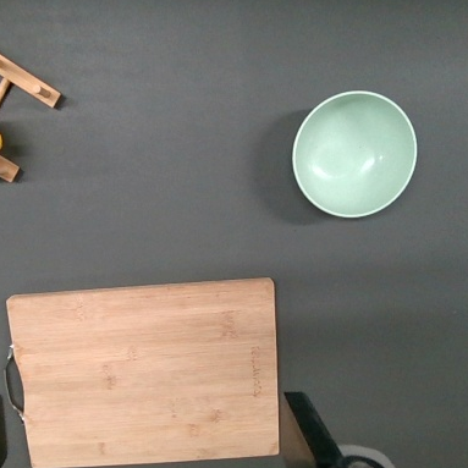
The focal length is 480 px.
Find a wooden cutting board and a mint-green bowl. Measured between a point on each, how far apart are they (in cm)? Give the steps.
Wooden cutting board: at (144, 374), depth ≈ 60.1 cm
Mint-green bowl: at (354, 148), depth ≈ 54.9 cm
Offset across the image ≈ 37.1 cm
Depth offset = 60.1 - 54.9 = 5.2 cm
Distance = √(offset across the image² + depth offset²) = √(37.1² + 5.2²) = 37.5 cm
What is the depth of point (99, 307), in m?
0.586
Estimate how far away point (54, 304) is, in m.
0.586
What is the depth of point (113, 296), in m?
0.584
